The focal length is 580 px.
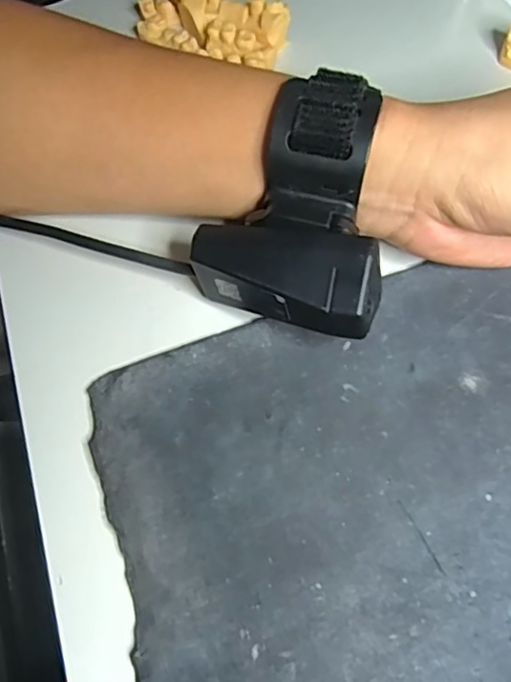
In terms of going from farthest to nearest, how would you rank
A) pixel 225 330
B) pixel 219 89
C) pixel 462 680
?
pixel 225 330 > pixel 219 89 > pixel 462 680

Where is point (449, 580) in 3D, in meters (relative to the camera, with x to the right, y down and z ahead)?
(0.066, 0.081, 0.200)

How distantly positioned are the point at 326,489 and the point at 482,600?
2.46 inches

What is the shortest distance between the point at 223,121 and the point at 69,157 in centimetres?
5.9

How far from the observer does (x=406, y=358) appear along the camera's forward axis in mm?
231

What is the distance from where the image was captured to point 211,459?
0.22 metres

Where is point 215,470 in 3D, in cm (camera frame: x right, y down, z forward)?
(-1.4, 4.7, 21.4)

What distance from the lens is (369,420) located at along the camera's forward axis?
0.727 ft

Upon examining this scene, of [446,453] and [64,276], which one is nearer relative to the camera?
[446,453]

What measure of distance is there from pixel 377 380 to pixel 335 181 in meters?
0.08

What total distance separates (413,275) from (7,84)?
0.17 meters

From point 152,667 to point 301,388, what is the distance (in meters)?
0.10

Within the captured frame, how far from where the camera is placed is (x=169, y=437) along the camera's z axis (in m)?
0.22

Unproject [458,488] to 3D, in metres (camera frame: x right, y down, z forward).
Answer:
(0.074, 0.053, 0.212)

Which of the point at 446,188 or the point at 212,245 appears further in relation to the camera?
the point at 212,245

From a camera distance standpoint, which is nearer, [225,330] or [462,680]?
[462,680]

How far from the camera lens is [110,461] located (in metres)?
0.21

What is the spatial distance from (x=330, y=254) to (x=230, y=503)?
0.10 m

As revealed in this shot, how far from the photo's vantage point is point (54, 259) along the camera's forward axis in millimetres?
254

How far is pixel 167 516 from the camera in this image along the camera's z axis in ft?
0.69

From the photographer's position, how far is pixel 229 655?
0.633ft

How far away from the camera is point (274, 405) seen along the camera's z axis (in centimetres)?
22.4

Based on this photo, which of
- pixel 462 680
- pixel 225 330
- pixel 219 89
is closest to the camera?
pixel 462 680
